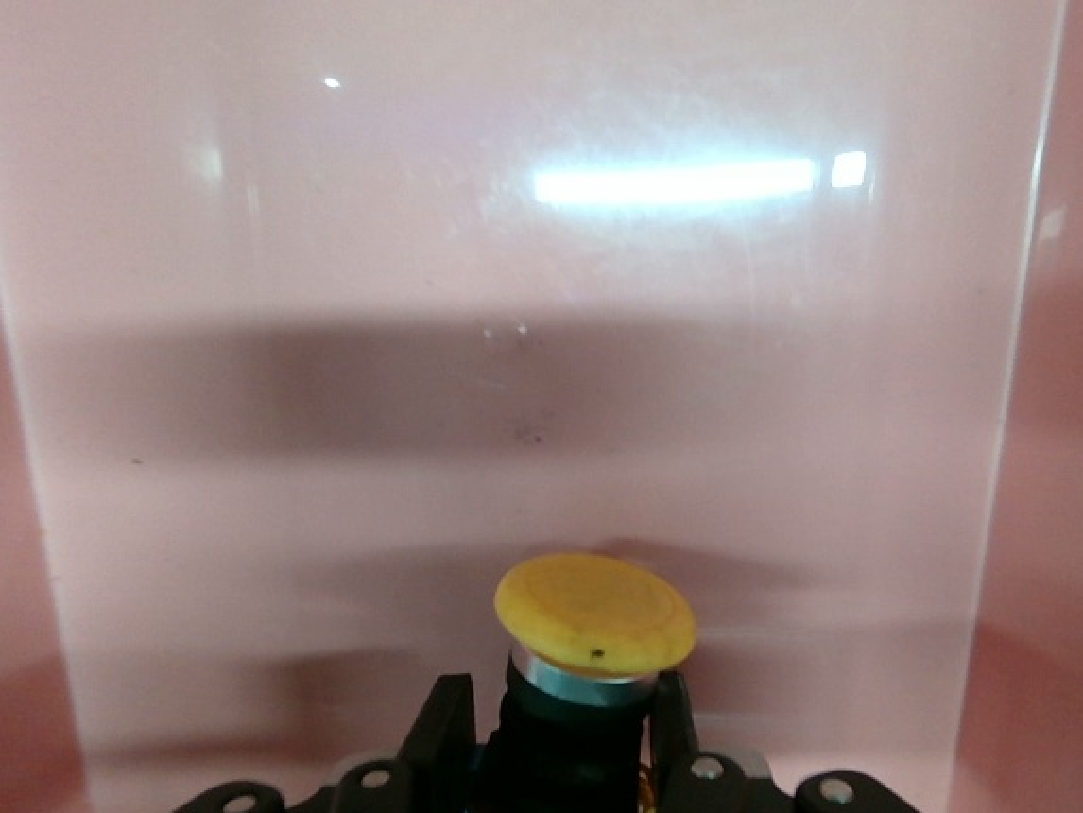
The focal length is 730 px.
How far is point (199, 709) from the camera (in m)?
0.177
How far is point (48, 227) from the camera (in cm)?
15.0
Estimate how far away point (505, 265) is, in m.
0.152
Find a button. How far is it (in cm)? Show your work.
Location: (594, 615)
Endpoints: (494, 595), (696, 636)
Size in pixels = √((696 − 494)² + (636 − 595)²) = 206 px
Actual size ≈ 4.1 cm
Distance from the camera = focal length × actual size / size in pixels = 730 × 4.1 / 206 = 14.5 cm
